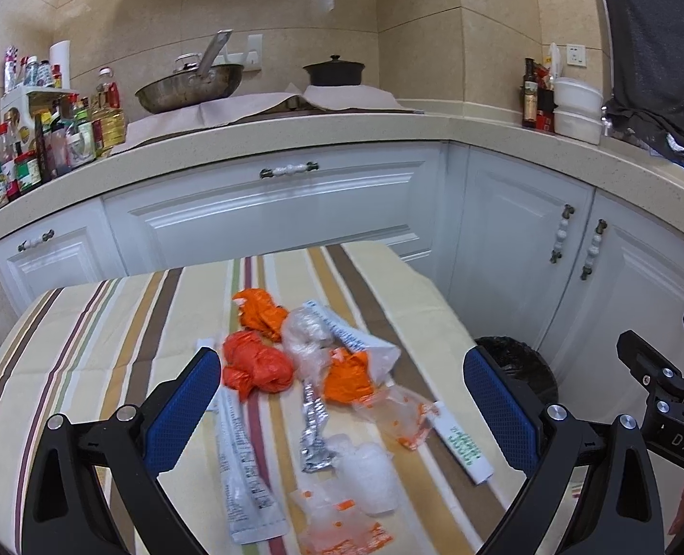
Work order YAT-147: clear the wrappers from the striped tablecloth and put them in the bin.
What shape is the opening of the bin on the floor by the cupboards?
The opening of the bin is round.
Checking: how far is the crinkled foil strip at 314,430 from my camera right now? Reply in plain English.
21.1 cm, roughly.
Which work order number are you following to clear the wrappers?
The work order number is YAT-147.
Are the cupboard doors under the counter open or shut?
They are shut.
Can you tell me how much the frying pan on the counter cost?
I can't tell from the photo.
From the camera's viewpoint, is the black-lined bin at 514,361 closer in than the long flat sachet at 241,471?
no
